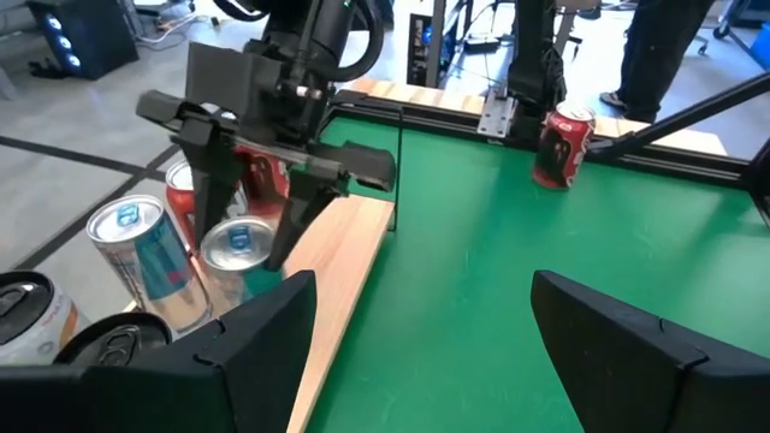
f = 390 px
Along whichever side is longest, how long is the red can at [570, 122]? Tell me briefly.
Somewhere around 5.1 in.

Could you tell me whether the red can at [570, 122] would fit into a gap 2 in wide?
No

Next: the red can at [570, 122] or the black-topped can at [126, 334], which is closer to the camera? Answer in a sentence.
That's the black-topped can.

